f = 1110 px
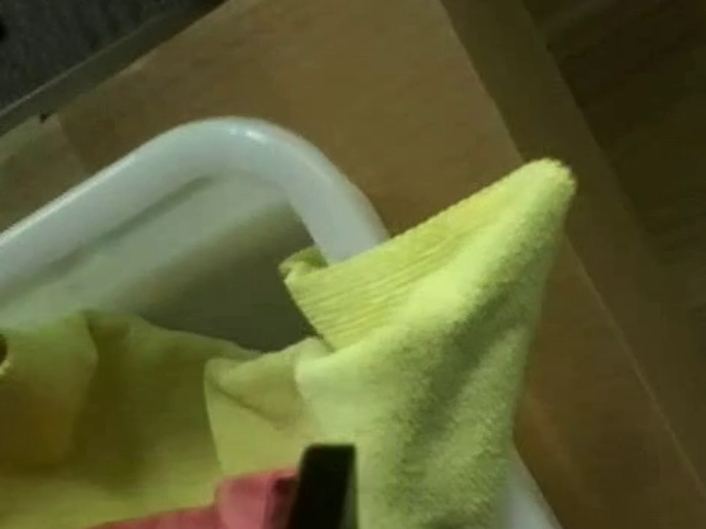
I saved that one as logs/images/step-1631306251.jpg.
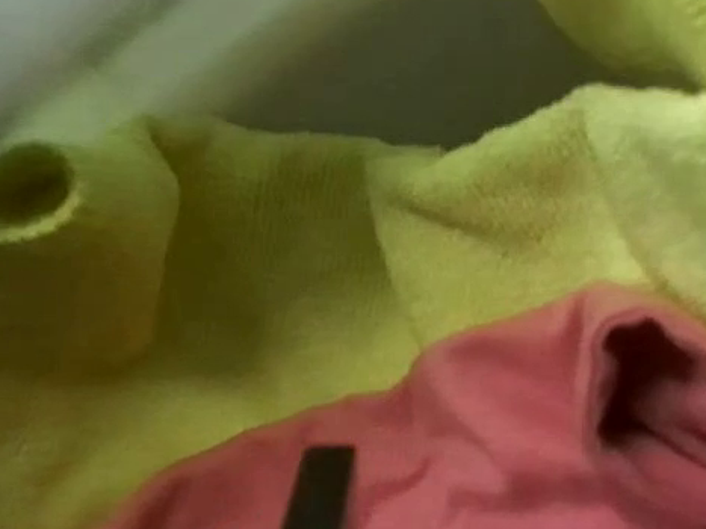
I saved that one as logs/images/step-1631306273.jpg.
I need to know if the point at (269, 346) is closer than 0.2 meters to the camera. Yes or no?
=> no
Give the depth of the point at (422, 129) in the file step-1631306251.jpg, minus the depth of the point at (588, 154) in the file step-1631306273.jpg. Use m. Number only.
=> 0.172
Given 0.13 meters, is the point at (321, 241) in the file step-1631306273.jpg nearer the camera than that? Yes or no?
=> no
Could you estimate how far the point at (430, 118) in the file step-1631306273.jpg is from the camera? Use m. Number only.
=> 0.238
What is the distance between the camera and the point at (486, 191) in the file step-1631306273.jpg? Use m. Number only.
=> 0.203
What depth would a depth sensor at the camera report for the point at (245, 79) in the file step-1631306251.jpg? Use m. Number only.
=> 0.373
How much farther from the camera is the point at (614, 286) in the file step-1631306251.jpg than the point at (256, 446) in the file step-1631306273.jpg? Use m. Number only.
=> 0.157
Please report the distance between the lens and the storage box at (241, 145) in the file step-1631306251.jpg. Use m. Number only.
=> 0.274
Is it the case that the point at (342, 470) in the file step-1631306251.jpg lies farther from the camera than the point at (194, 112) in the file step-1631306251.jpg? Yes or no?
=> no
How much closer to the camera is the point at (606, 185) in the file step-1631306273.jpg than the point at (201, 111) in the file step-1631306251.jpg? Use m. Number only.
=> 0.199
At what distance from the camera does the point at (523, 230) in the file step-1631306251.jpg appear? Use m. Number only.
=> 0.240
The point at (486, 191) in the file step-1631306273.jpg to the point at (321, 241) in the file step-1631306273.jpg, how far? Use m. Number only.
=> 0.056
